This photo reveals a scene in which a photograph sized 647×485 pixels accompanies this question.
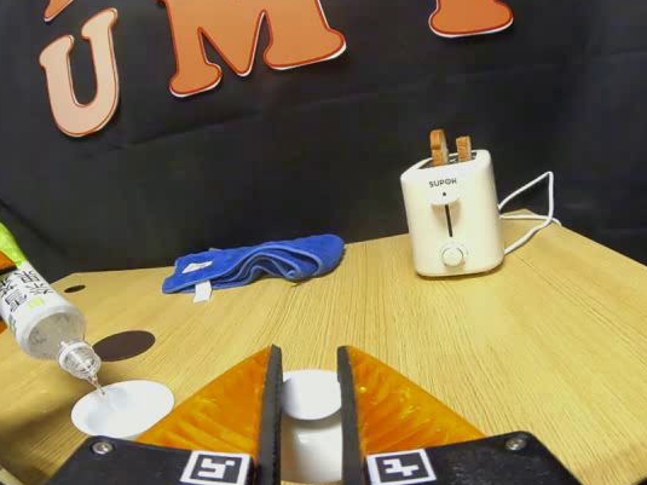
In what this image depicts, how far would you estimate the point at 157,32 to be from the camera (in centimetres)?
65.3

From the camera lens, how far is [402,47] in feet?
1.808

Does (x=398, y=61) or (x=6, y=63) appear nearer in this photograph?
(x=398, y=61)

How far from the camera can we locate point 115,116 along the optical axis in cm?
73.4

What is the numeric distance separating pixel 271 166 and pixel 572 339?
585 mm

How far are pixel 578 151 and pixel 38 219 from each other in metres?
1.275

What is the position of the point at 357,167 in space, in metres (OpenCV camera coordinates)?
(0.060, -0.147, 0.662)

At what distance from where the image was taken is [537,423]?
0.192m

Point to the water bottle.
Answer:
(28,302)

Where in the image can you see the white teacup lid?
(310, 426)

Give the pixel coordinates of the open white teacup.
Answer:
[122, 408]

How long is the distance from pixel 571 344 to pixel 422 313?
16.9cm

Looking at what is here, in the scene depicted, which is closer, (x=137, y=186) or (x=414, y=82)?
(x=414, y=82)

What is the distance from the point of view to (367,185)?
2.210 ft

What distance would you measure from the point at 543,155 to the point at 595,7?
31.8 cm

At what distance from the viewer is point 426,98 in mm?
581

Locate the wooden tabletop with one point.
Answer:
[614,362]

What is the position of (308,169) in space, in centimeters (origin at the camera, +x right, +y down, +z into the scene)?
(-2.6, -14.7, 68.4)

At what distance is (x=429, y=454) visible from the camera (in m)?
0.079

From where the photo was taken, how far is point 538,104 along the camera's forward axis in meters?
0.532

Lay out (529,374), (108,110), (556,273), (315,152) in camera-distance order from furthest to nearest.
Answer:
(108,110) > (315,152) > (556,273) > (529,374)
